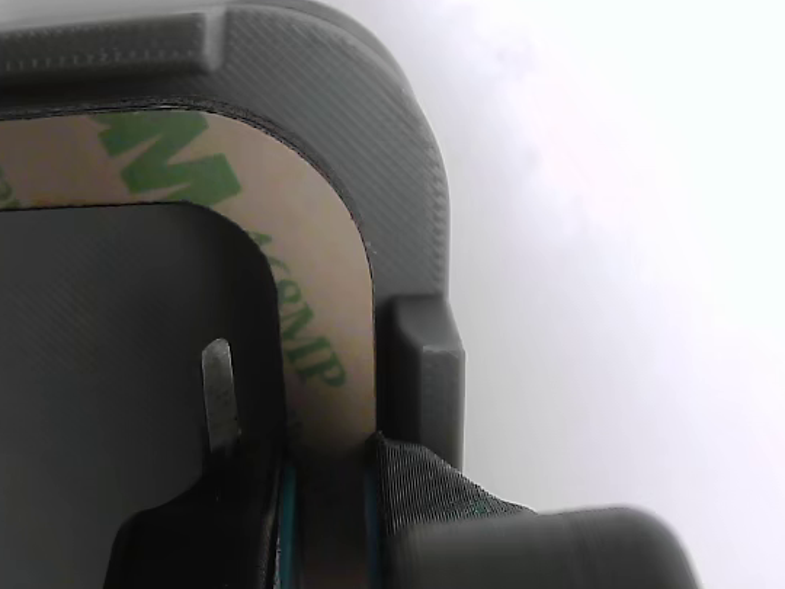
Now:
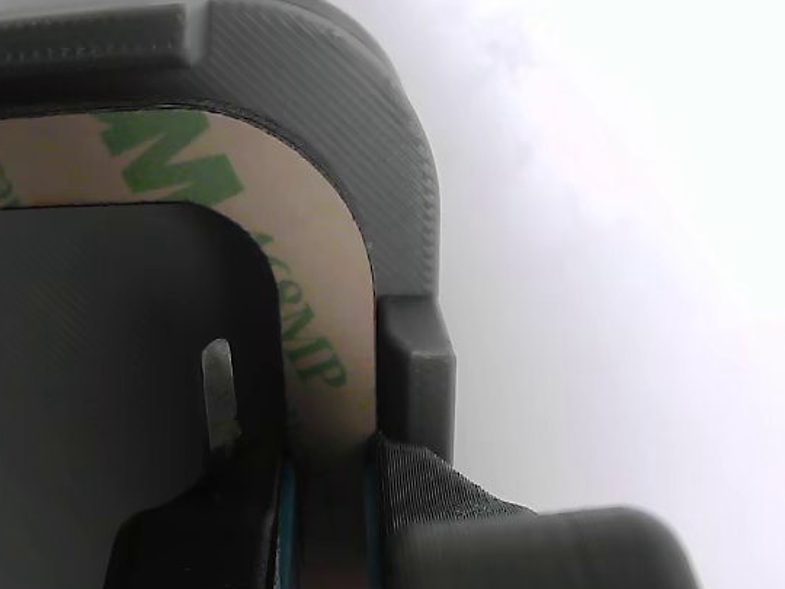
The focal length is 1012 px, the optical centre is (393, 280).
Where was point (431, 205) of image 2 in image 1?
[441, 207]
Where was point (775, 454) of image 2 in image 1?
[778, 453]
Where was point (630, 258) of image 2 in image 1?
[635, 260]
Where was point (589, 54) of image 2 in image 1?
[594, 61]
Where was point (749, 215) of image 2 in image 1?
[751, 218]
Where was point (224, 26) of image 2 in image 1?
[241, 34]
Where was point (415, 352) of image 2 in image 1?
[425, 348]
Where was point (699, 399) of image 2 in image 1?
[704, 398]
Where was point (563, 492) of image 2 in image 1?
[570, 490]
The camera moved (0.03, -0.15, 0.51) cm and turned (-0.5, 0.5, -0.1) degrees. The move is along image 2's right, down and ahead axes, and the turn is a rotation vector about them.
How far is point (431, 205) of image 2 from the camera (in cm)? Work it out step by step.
Match in image 1: (441, 207)
Lens distortion: small
Without the rotation = (441, 207) rotated by (0.5, -0.5, 0.1) degrees = (432, 198)
Disparity in y = 198 - 205 = -7 px, too small to triangulate
Depth by eye ≈ 14.4 cm
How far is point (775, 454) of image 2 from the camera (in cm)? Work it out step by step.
Match in image 1: (778, 453)
Lens distortion: too large to triangulate
Depth by eye ≈ 22.2 cm
